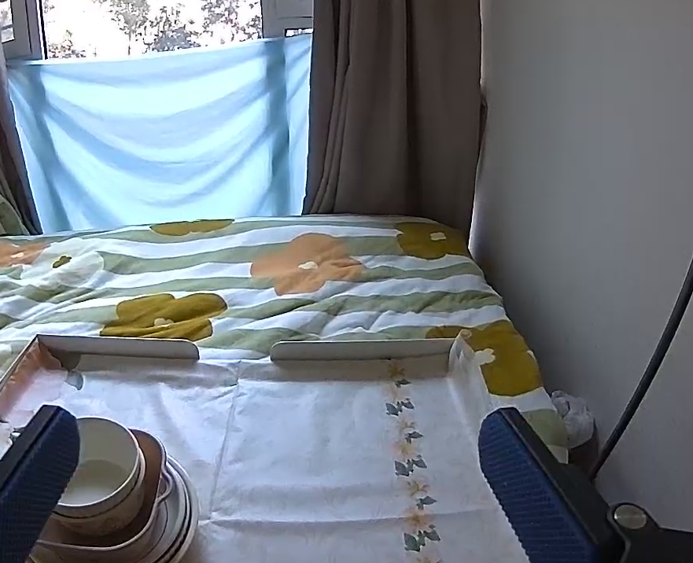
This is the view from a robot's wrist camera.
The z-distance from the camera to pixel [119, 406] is 57 centimeters.
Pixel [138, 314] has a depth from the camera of 106 centimeters.
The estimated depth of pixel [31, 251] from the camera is 131 centimeters.
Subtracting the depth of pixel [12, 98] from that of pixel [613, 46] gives -68 centimeters.
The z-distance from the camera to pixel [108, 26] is 142 centimeters.
